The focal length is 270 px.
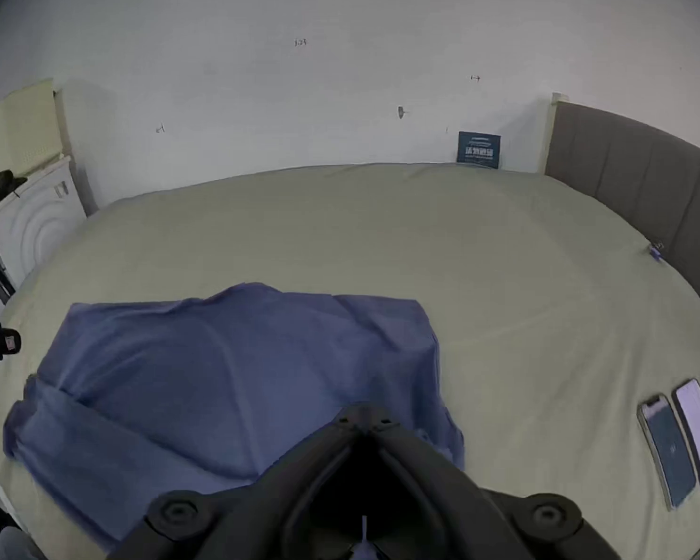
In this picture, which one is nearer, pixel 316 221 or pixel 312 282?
pixel 312 282

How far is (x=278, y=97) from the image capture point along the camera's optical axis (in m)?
0.796

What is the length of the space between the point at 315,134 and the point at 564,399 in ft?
3.304

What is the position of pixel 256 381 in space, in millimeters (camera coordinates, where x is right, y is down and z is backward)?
(-82, 87, -214)

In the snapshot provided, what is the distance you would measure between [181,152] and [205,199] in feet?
1.396

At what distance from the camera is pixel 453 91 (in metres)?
0.754

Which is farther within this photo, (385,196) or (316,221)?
(385,196)

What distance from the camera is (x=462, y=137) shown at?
855 mm

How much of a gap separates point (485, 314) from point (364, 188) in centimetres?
47.5

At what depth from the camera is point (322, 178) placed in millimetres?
762

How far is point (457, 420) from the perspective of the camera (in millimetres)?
203

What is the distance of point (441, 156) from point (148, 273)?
98.6 cm

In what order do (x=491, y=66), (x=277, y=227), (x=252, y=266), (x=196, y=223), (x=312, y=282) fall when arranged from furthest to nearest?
(x=491, y=66)
(x=196, y=223)
(x=277, y=227)
(x=252, y=266)
(x=312, y=282)

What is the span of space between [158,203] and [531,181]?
127.9 centimetres

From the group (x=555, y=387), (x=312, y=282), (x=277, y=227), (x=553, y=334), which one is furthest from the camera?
(x=277, y=227)

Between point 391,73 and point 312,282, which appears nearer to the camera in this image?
point 312,282

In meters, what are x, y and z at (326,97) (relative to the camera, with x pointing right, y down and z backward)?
(-0.093, -0.635, -0.801)

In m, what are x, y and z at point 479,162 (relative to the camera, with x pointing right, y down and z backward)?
(0.501, -0.464, -0.905)

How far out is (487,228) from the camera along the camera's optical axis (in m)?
0.454

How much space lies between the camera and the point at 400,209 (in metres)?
0.538

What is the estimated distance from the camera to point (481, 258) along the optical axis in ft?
1.249

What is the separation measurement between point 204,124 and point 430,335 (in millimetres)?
1099

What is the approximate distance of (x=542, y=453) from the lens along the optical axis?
0.162m
